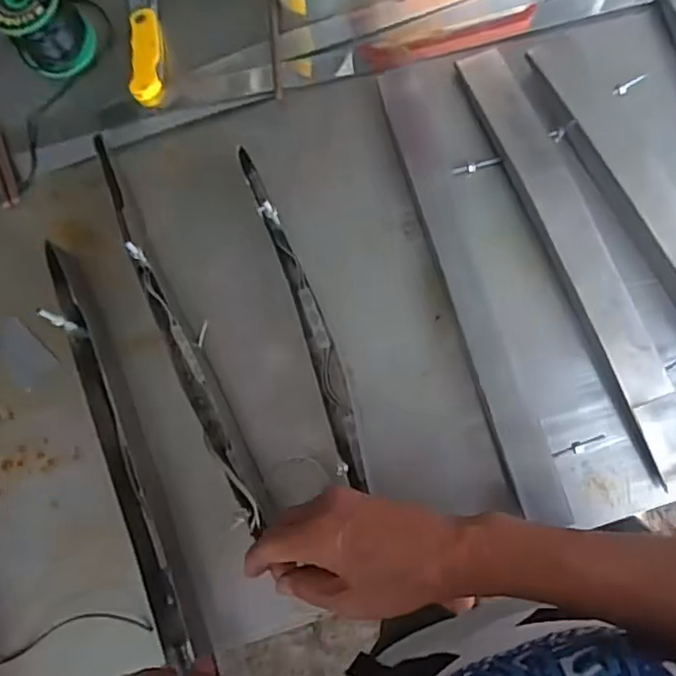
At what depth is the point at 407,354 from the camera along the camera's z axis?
22.54 inches

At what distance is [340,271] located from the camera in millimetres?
608

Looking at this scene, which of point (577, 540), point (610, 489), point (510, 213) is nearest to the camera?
point (577, 540)

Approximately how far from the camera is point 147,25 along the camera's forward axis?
61.6cm

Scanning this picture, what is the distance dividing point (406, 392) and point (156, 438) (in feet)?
0.77

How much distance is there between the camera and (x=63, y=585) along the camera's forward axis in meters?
0.56

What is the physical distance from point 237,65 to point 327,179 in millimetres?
133

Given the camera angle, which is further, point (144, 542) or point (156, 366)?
point (156, 366)

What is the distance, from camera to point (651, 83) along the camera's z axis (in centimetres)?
56.0

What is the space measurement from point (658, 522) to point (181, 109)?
3.821 feet

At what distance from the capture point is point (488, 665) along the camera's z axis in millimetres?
346

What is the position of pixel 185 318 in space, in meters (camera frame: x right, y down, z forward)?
(-0.138, -0.017, 0.578)

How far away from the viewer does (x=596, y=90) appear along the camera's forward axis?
1.791ft

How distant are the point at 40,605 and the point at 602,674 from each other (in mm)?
479

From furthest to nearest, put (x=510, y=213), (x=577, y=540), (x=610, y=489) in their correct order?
(x=510, y=213) > (x=610, y=489) > (x=577, y=540)

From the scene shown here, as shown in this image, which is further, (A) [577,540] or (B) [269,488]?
(B) [269,488]

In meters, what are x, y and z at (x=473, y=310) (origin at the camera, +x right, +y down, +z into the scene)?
(0.119, -0.024, 0.533)

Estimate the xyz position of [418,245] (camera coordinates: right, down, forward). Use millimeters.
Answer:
(77, -87, 586)

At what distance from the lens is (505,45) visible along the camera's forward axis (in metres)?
0.58

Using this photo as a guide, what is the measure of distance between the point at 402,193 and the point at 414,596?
37.7cm

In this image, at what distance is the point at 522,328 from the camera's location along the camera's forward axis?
55.8cm

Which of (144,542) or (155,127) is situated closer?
(144,542)

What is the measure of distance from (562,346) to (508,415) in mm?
94
